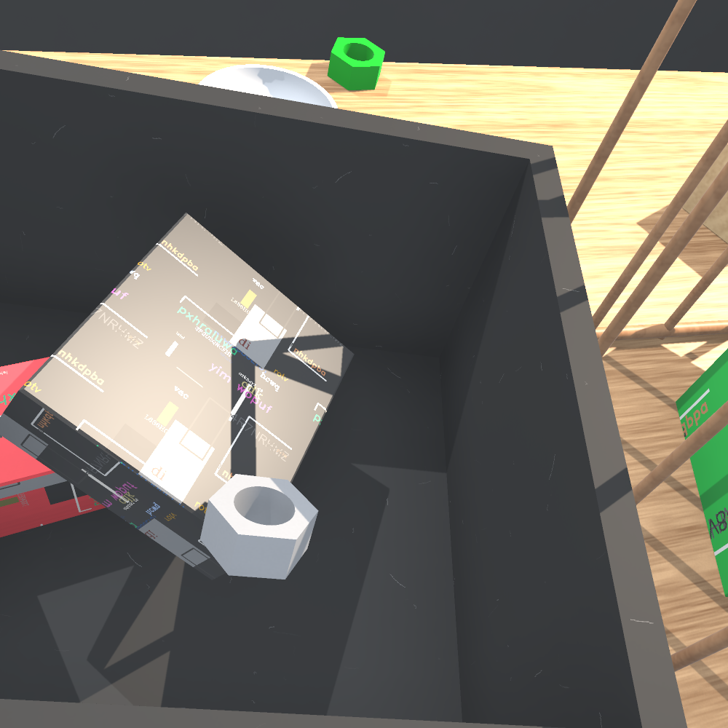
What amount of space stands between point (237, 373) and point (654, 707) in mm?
147

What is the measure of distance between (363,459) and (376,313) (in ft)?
0.211

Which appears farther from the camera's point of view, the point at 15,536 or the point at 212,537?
the point at 15,536

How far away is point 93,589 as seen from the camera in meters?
0.252

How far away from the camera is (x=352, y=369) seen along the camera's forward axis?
33.0 centimetres

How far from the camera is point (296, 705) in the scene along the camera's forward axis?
0.796 ft

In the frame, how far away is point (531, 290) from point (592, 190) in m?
0.249

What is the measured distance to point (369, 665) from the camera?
0.836ft

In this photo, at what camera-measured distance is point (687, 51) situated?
0.871 metres

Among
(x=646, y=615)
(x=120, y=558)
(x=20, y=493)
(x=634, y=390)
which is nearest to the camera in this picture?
(x=646, y=615)

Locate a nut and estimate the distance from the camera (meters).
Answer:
(254, 540), 0.180 meters

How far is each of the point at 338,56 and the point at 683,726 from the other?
1.364 ft

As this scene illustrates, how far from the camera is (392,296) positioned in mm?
309

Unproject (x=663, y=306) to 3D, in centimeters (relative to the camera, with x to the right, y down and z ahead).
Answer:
(16.6, -3.2, 39.9)

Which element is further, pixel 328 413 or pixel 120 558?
pixel 328 413

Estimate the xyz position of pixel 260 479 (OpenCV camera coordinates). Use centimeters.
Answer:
(-2.9, 3.2, 20.2)

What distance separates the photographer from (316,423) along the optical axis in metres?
0.242

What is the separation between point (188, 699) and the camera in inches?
9.35
